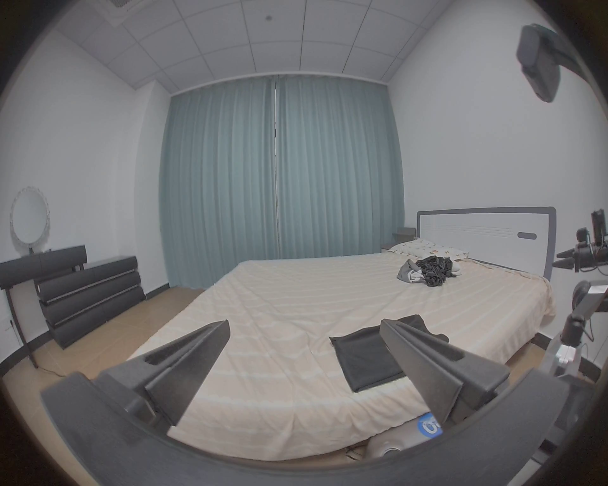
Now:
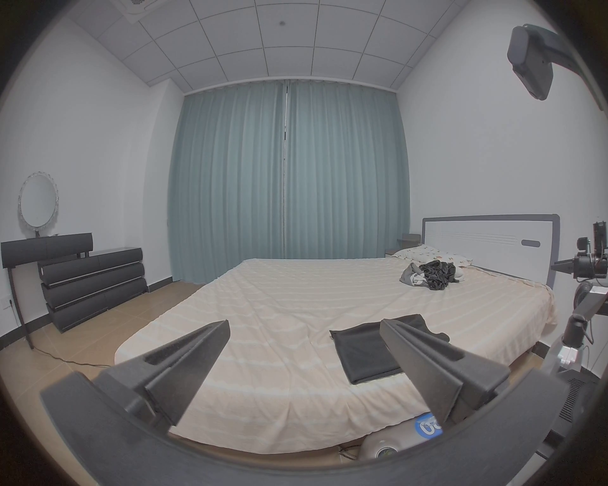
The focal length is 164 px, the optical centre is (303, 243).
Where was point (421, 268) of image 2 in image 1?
[418, 264]
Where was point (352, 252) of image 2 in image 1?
[348, 248]
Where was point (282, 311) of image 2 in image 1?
[280, 317]
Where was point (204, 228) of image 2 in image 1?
[197, 232]
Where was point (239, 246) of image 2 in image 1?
[234, 248]
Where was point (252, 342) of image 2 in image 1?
[253, 353]
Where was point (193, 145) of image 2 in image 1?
[182, 147]
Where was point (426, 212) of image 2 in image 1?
[420, 205]
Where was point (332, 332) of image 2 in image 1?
[331, 339]
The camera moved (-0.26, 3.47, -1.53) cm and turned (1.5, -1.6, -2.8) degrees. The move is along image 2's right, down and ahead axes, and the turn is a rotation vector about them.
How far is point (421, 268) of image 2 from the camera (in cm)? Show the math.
Match in image 1: (418, 264)
Lens distortion: too large to triangulate
Depth by eye ≈ 87.1 cm
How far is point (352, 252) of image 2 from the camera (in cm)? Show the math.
Match in image 1: (348, 248)
Lens distortion: small
Corrected for the turn = (348, 248) rotated by (-1.5, 1.6, 2.8) degrees = (353, 255)
Disparity in y = 255 - 252 = 3 px, too small to triangulate
Depth by eye ≈ 202.9 cm
